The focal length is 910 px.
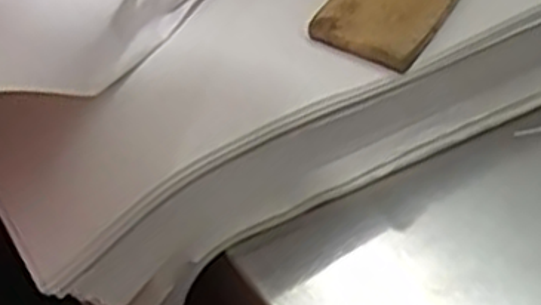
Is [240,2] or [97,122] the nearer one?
[97,122]

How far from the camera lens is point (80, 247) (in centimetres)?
36.2

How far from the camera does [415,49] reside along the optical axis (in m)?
0.394

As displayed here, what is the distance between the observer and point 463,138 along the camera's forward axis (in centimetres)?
43.0

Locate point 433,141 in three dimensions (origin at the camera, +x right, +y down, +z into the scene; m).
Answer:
(0.076, -0.005, 0.423)

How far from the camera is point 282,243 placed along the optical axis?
39.7 cm

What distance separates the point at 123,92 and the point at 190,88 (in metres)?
0.029

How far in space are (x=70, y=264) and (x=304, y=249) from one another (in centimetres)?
9.7

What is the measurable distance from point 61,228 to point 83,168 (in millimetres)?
27

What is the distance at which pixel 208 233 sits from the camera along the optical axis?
0.385 metres

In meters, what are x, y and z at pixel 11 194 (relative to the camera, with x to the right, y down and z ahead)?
(-0.105, 0.017, 0.386)

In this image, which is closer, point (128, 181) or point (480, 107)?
point (128, 181)

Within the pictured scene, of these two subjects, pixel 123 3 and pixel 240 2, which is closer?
pixel 123 3

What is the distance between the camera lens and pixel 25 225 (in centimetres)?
37.3

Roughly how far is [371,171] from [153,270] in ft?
0.343

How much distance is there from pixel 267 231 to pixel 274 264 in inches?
0.63

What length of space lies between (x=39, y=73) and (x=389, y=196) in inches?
6.32

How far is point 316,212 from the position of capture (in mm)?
406

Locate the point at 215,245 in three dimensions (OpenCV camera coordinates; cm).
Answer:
(-2.2, 3.8, 38.7)

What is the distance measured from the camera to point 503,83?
0.427 metres

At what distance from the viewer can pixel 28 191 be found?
38.2cm
